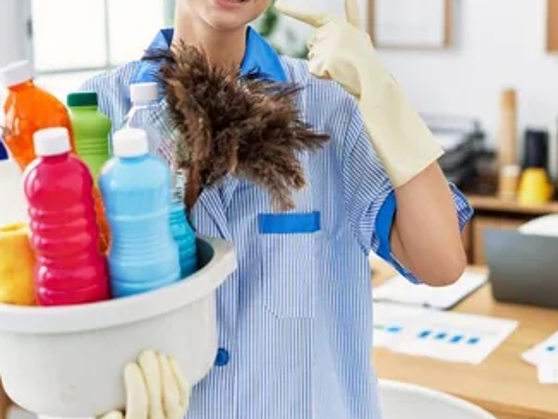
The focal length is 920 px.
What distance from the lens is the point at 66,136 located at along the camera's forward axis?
75cm

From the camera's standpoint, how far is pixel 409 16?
3.48m

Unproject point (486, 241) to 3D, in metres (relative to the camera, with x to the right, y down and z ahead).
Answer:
(0.46, 0.07, 2.02)

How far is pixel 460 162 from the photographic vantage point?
3.24 m

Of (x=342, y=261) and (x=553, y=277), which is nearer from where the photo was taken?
(x=342, y=261)

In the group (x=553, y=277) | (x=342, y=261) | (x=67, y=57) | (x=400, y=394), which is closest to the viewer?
(x=342, y=261)

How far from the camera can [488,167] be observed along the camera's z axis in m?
3.36

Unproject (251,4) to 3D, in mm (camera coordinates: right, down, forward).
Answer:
(-32, -240, 1065)

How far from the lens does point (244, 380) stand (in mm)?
1052

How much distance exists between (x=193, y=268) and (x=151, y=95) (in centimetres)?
17

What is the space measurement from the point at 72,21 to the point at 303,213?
226 cm

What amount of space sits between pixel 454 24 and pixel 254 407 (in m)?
2.63

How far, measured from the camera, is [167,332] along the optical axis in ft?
2.67

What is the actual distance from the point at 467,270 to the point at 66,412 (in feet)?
5.47

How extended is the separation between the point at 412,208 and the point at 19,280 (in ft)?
1.45

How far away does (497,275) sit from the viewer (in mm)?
2033

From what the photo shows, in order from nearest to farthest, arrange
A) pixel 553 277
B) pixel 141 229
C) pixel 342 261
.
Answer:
pixel 141 229, pixel 342 261, pixel 553 277

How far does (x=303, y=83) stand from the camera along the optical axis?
112 cm

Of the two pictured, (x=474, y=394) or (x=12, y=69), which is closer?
(x=12, y=69)

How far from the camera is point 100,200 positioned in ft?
2.70

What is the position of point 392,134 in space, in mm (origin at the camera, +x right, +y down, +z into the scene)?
(126, -83, 1018)

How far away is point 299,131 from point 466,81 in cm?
264

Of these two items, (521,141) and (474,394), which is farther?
(521,141)
